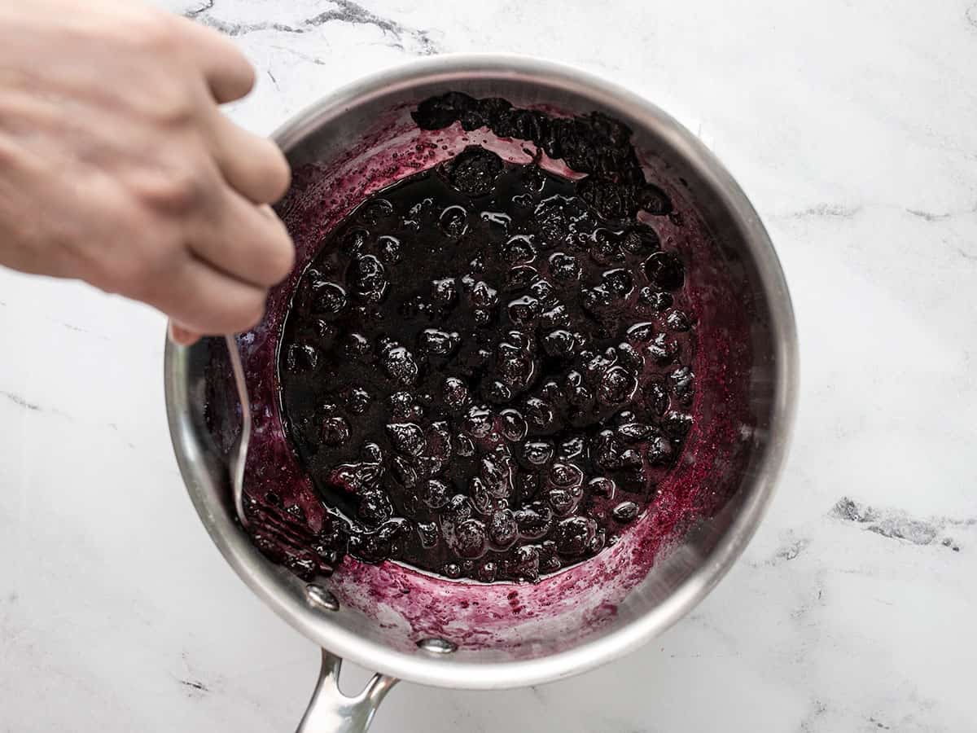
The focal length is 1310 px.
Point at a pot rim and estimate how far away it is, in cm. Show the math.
Position in the image: (726, 542)
Edges: (433, 684), (628, 93)
Apparent size = sqrt((628 - 433)^2 + (684 - 93)^2) = 622 px
True size ≈ 19.4 cm
Distance from the camera = focal length * true size / apparent size = 1310 * 19.4 / 622 = 40.9 cm
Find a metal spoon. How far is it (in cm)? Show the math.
Position in the image: (243, 434)
Edges: (234, 336), (243, 526)
Apparent size = sqrt((243 - 234)^2 + (526 - 336)^2) = 190 px
True size ≈ 6.2 cm
Distance from the camera = focal length * true size / apparent size = 1310 * 6.2 / 190 = 42.7 cm
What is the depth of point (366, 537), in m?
0.468
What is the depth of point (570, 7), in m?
0.471
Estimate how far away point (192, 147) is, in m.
0.317
